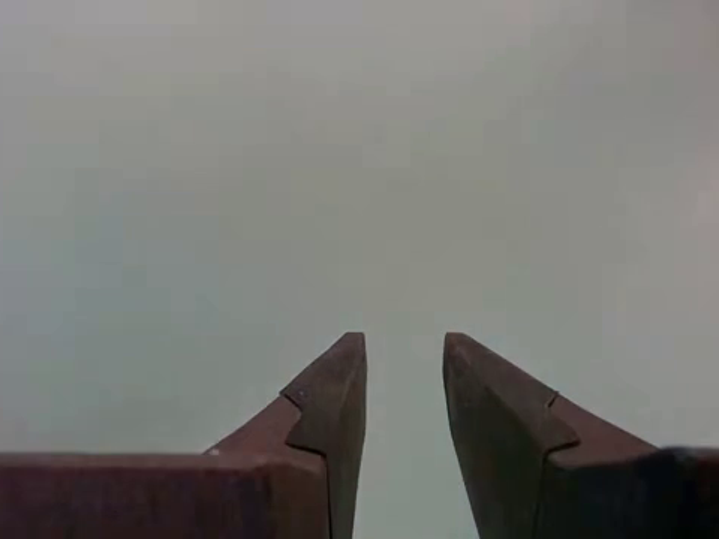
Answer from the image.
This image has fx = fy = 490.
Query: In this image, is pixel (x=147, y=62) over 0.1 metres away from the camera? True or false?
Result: True.
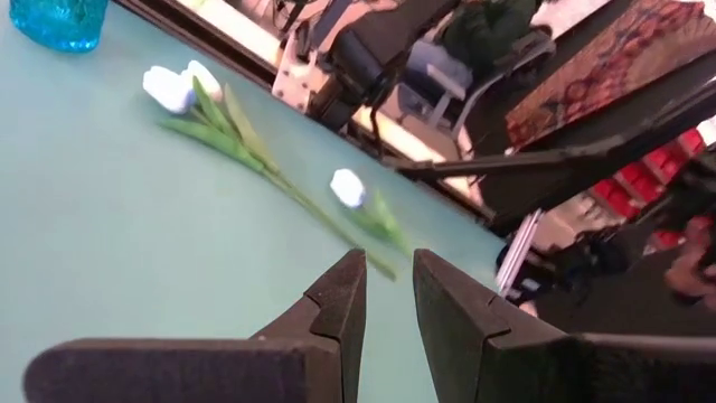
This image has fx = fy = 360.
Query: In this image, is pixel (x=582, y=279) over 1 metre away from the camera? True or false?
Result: False.
